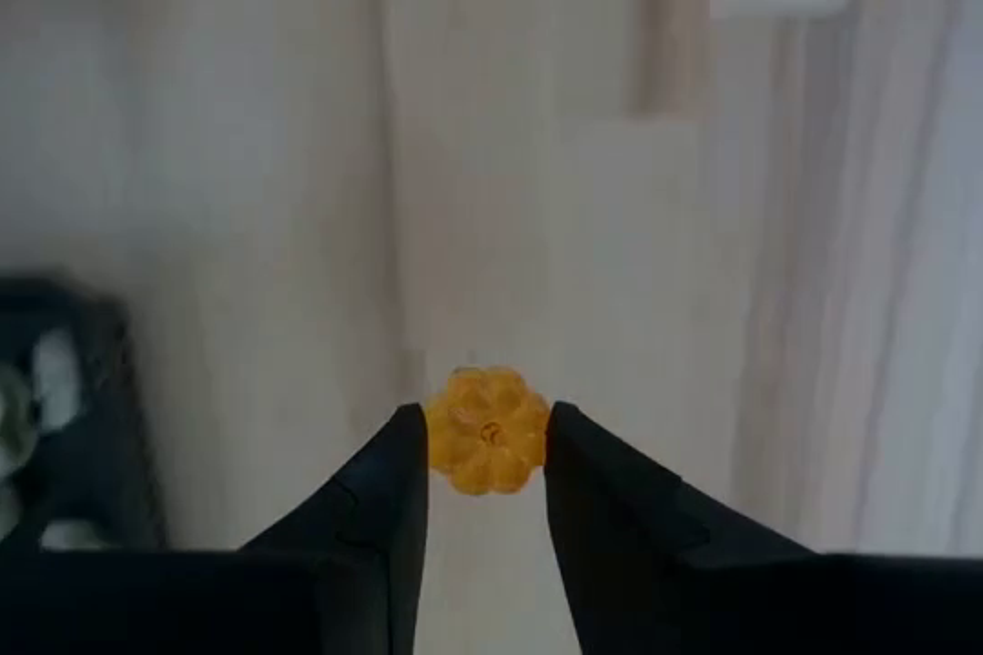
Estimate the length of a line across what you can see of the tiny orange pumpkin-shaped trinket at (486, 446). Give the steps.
Real span ~ 2.3 cm
Opposite edges: (486, 370), (486, 492)
Span in pixels = 492 - 370 = 122 px
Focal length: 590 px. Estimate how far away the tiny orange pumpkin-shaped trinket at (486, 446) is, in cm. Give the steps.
Distance from the camera = focal length * real span / span in pixels = 590 * 2.3 / 122 = 11.1 cm
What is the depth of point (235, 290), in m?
0.181
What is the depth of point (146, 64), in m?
0.164
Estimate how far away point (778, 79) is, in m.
0.177
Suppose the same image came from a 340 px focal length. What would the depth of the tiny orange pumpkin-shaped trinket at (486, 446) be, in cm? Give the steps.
Distance from the camera = focal length * real span / span in pixels = 340 * 2.3 / 122 = 6.4 cm
